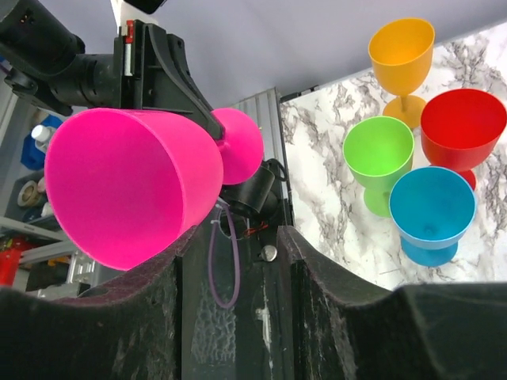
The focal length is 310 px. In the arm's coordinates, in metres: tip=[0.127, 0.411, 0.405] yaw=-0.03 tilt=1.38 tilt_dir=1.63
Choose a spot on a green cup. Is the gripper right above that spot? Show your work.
Green cup: at (379, 144)
Going straight down, the gripper lands at: (355, 312)
Gap right in the picture ≈ 0.080 m
Gap up in the picture ≈ 0.199 m
Picture right, in the arm's axes = (cos(yaw), sin(yaw)) = (cos(-0.03), sin(-0.03)) = (1.000, -0.030)
Picture up, in the arm's axes = (-sin(yaw), cos(yaw)) = (0.030, 1.000)
Move = gap right × picture right + gap up × picture up = 0.080 × (1.000, -0.030) + 0.199 × (0.030, 1.000) = (0.086, 0.197) m
Target = tip + move = (0.127, 0.411) + (0.086, 0.197) = (0.213, 0.608) m
Distance to move = √(0.086² + 0.197²) = 0.215 m
Lined up (within 0.02 m)? 0.215 ≥ 0.02, so no
